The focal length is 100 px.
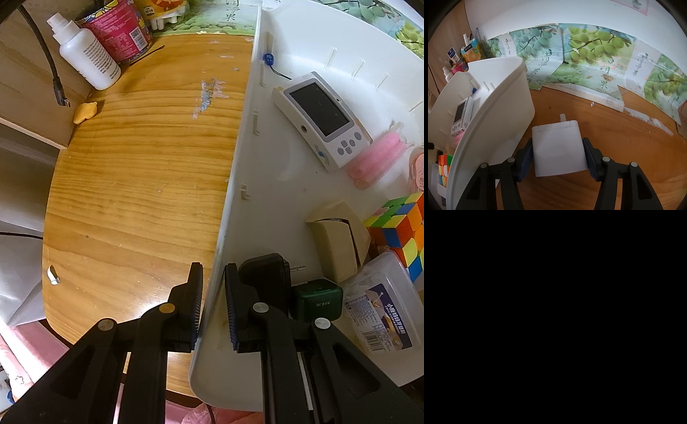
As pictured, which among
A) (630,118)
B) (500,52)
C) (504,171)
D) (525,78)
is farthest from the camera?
(500,52)

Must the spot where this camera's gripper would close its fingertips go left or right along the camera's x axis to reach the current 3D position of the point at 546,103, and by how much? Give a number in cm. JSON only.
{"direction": "left", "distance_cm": 2.2}

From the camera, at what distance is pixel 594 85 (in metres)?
0.174

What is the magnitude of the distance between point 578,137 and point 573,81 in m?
0.118

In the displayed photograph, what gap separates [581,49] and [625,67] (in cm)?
10.2

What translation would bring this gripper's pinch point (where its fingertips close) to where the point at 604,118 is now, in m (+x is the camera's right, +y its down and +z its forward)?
(0.067, -0.030, 0.010)

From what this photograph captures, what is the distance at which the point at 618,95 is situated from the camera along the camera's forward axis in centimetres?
15.8

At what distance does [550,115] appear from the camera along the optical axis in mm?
148

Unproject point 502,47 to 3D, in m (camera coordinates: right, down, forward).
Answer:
(-0.192, -0.225, 0.242)

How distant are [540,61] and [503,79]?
0.140 m

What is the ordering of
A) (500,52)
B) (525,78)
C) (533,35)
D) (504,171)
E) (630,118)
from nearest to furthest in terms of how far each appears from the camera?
(504,171) → (525,78) → (630,118) → (533,35) → (500,52)

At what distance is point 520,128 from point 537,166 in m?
0.050

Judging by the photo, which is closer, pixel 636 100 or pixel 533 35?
pixel 636 100

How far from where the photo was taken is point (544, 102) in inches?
6.32

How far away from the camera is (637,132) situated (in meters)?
0.121

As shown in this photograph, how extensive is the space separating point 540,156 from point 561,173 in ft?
0.088

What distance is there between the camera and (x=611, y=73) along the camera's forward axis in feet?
0.623

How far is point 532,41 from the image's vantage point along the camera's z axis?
197 millimetres

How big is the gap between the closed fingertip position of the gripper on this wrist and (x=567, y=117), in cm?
3.7

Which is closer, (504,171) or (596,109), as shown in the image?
(504,171)

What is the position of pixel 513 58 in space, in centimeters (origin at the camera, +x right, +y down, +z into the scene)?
(-4.8, -5.9, 8.6)

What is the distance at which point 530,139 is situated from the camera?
108 mm

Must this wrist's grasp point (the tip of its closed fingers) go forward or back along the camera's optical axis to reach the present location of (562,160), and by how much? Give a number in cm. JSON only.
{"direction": "back", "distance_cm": 4.2}

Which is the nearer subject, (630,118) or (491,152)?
(491,152)

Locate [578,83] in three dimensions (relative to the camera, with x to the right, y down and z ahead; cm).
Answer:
(3.7, -5.7, 17.8)

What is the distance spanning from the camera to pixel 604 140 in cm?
12.2

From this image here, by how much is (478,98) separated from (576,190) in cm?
27.0
